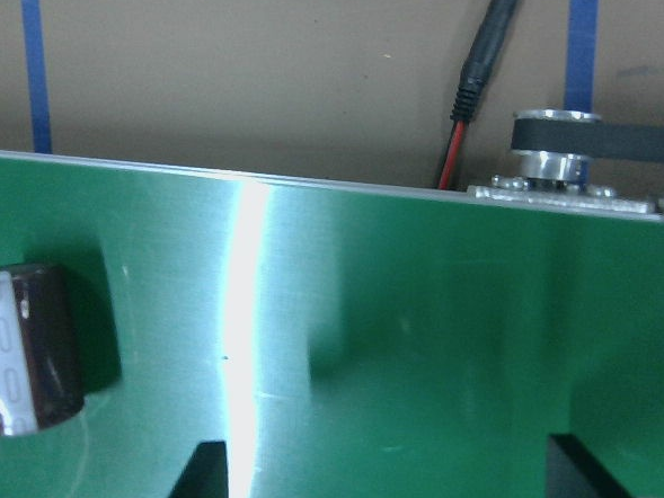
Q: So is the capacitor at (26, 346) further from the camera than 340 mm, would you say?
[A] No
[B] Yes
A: [A]
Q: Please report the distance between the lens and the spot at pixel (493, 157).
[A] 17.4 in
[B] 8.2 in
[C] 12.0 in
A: [B]
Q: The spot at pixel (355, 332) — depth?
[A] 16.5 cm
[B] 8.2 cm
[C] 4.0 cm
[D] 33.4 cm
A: [A]
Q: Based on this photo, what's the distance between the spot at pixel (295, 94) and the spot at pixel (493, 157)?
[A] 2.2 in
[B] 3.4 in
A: [B]
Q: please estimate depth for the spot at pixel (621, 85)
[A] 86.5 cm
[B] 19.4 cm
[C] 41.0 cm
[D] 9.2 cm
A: [B]
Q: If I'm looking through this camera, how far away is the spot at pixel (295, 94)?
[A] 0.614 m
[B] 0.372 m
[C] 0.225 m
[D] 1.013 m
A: [C]
